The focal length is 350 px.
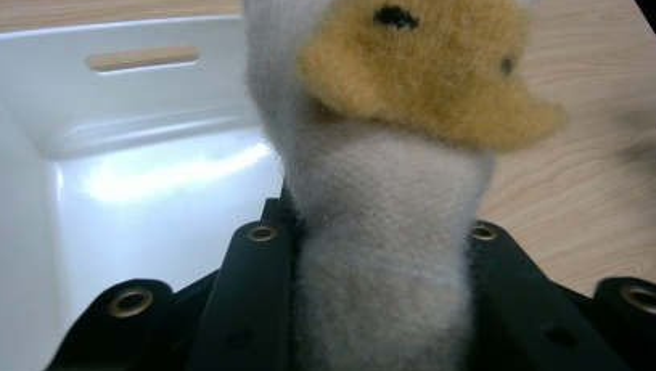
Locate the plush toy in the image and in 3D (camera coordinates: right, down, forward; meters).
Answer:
(389, 260), at (0.011, 0.014, 0.063)

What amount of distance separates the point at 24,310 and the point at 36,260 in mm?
33

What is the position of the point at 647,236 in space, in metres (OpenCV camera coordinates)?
(0.343, 0.055, 0.371)

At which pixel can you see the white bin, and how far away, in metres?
[134,179], 0.274 metres

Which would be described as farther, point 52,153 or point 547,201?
point 547,201

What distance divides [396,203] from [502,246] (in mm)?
31

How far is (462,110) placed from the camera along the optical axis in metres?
0.060

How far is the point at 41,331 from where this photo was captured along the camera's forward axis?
0.755 ft

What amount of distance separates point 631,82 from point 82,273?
63.0cm

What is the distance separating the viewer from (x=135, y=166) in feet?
0.908

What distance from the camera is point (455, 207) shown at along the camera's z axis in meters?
0.065

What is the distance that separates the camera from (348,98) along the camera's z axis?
61mm

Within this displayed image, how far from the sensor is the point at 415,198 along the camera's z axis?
6.3 centimetres

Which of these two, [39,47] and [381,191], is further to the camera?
[39,47]

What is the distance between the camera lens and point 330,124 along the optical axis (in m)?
0.066

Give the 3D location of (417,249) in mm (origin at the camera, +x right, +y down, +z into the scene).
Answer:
(16, 12, 64)

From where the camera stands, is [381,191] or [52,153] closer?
[381,191]

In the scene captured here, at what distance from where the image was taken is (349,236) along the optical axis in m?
0.066

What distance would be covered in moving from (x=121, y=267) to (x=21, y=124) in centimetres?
11.9
